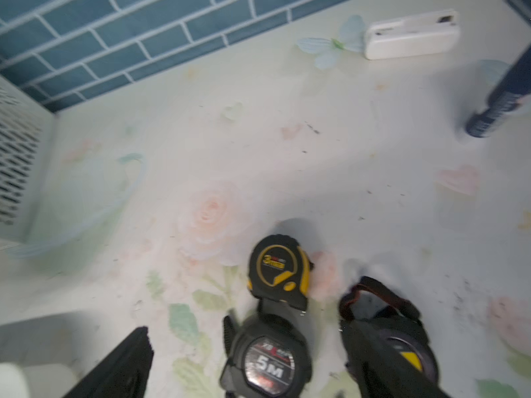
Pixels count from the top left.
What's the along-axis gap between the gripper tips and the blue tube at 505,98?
6.2 inches
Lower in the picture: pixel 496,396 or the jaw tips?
Pixel 496,396
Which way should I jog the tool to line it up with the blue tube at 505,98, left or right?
Right
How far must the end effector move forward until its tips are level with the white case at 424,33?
11.3 inches
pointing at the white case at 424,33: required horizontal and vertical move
8.9 inches right, 5.7 inches up
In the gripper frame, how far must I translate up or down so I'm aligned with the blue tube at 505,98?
3.1 inches up
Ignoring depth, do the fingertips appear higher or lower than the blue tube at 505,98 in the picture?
Lower
